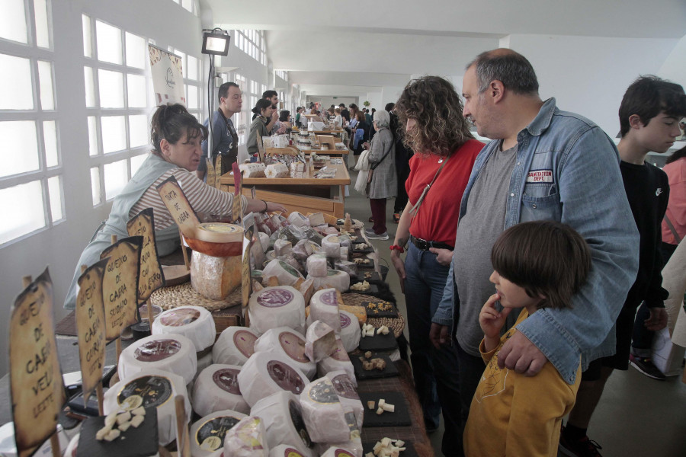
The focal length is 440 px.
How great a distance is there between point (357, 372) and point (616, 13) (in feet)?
25.8

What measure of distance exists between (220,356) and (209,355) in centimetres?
5

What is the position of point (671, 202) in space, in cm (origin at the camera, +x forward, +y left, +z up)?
(267, -199, 15)

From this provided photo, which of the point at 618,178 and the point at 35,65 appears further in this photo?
the point at 35,65

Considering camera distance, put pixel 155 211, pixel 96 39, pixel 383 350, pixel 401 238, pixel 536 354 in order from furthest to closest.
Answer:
pixel 96 39, pixel 401 238, pixel 155 211, pixel 383 350, pixel 536 354

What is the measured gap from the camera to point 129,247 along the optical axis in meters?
0.93

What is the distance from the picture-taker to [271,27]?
268 inches

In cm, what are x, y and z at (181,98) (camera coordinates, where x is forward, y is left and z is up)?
(368, 136, 109)

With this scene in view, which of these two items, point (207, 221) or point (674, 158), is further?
point (674, 158)

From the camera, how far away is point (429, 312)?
6.45 feet

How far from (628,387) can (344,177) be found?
8.84ft

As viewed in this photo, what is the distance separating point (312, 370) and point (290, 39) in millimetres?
13118

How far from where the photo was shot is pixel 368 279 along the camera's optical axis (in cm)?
188

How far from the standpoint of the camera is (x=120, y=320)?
36.0 inches

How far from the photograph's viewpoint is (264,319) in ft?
3.80

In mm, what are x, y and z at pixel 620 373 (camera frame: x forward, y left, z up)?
(2848, -1801, -941)

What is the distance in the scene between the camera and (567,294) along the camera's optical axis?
103cm

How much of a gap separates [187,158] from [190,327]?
1.14m

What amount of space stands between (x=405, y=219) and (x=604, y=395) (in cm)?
166

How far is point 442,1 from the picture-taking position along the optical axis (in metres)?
6.75

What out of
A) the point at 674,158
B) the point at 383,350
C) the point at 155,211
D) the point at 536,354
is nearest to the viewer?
the point at 536,354

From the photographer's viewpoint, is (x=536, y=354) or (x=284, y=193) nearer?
(x=536, y=354)

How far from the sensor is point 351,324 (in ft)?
4.33
